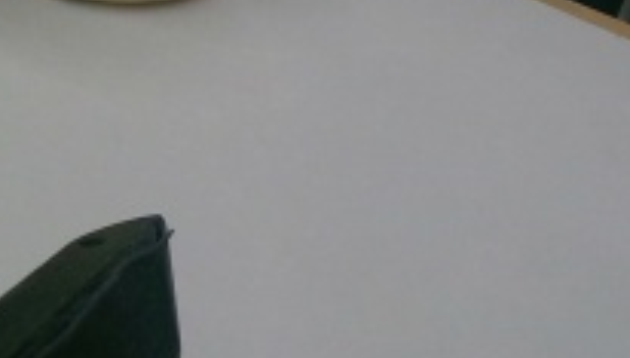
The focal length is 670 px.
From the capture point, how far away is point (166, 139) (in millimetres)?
245

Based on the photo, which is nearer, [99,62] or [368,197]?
[368,197]

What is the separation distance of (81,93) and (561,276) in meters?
0.186

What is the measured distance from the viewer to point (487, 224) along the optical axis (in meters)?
0.232

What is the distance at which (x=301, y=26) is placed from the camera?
0.343m

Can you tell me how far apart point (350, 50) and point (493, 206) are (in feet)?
0.406

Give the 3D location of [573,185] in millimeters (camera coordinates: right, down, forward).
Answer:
(107, 2, 261)

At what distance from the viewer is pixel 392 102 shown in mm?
294

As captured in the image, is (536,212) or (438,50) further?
(438,50)

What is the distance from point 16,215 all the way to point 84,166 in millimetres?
29

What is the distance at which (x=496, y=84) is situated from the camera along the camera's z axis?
1.072 feet

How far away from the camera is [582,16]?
1.632ft

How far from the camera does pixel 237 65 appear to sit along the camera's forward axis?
0.298 metres

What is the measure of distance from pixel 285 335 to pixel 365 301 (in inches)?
1.08

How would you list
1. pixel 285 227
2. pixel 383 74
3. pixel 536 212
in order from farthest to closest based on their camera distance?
1. pixel 383 74
2. pixel 536 212
3. pixel 285 227

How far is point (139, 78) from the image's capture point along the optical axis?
276mm

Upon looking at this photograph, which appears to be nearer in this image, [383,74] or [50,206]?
[50,206]

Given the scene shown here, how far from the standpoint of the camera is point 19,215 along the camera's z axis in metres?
0.204

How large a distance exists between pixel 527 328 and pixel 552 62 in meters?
0.212

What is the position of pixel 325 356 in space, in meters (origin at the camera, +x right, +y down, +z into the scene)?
(0.003, 0.047, 0.176)

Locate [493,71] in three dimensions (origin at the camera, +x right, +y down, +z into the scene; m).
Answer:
(0.094, -0.056, 0.338)

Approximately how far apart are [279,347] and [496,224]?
0.097 metres

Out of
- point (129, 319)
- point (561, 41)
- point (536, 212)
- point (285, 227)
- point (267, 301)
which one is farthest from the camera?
point (561, 41)
